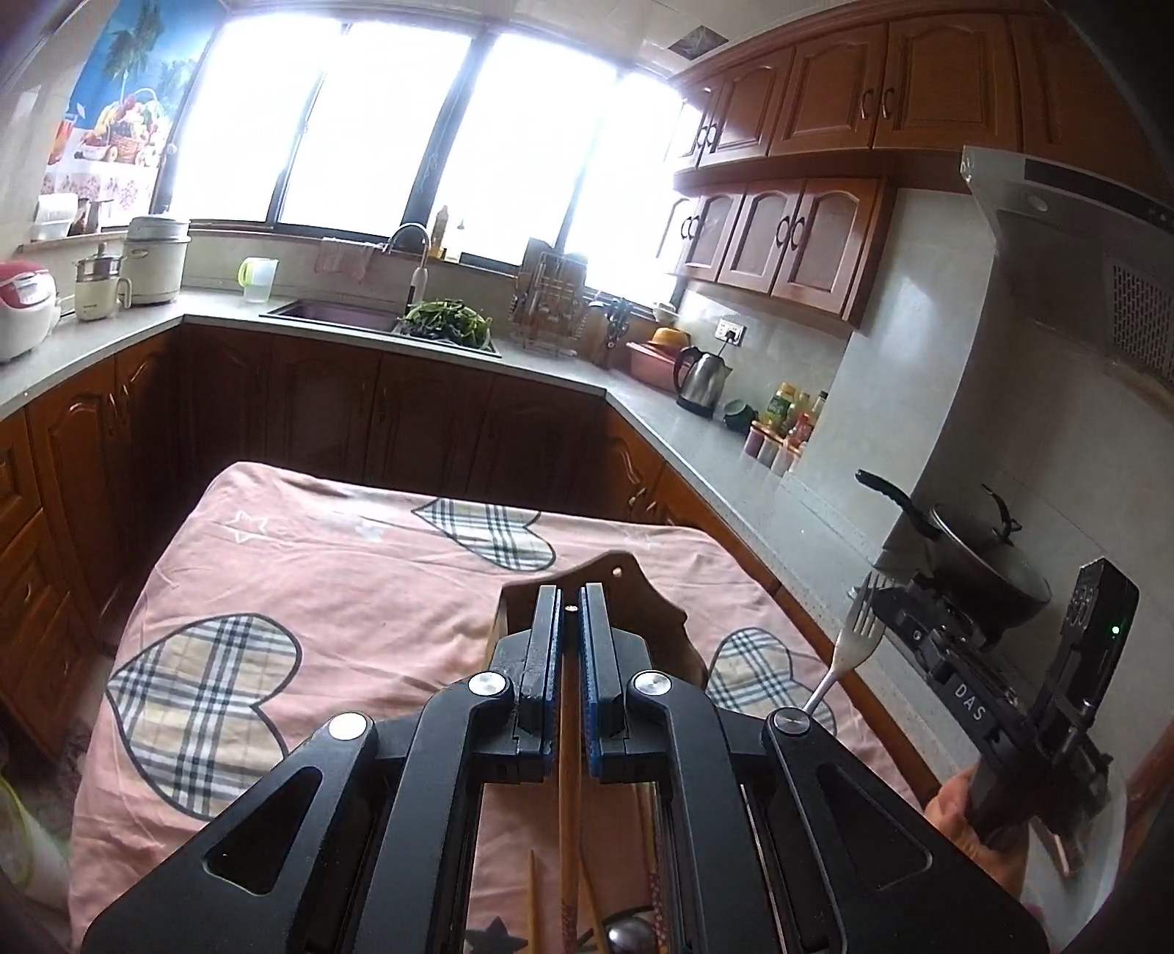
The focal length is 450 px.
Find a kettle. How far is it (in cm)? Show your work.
Location: (698, 392)
Edge pixels: (673, 369), (722, 389)
Span in the image = sqrt((722 - 673)^2 + (389 - 369)^2) = 53 px
Physical span ≈ 19.3 cm
Distance = focal length * physical span / span in the image = 450 * 19.3 / 53 = 163.9 cm
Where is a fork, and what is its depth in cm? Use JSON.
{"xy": [858, 641], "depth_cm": 21.4}
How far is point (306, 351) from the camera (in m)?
1.136
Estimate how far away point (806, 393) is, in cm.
128.0
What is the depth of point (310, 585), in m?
0.402
